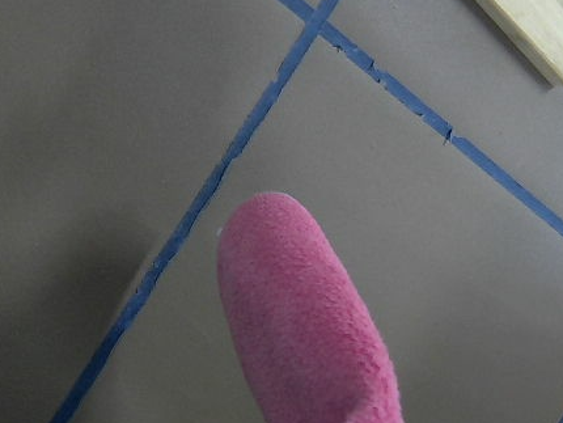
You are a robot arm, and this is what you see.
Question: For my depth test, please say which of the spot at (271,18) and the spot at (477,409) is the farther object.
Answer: The spot at (477,409).

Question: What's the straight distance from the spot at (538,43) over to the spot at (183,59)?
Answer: 0.250 m.

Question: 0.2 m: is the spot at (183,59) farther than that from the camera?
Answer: Yes.

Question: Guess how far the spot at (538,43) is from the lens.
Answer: 0.433 m.

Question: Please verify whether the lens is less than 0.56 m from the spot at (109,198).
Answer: Yes.

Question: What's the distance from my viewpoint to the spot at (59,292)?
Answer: 0.380 m.

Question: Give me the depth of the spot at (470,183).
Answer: 0.454 m.

